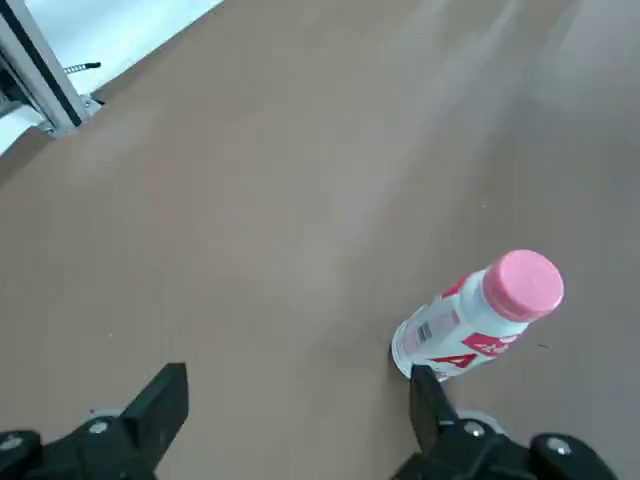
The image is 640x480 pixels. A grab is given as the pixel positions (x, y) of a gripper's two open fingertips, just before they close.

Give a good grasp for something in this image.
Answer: [[462, 264], [526, 347]]

